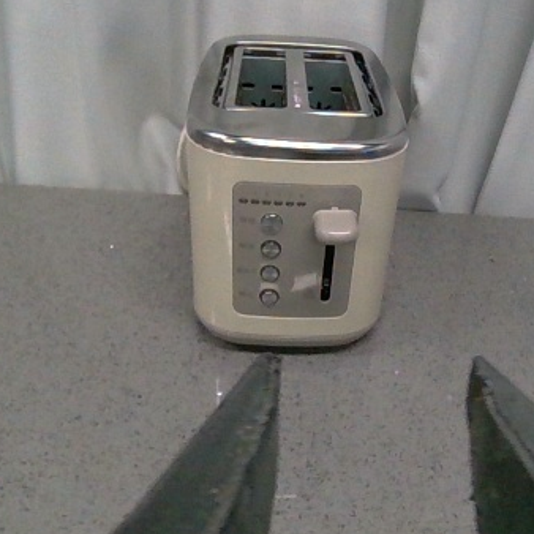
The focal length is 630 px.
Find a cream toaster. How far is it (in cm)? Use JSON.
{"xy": [294, 139], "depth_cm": 39.7}
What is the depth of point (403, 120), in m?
0.44
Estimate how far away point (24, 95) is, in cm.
65.8
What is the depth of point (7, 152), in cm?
70.8
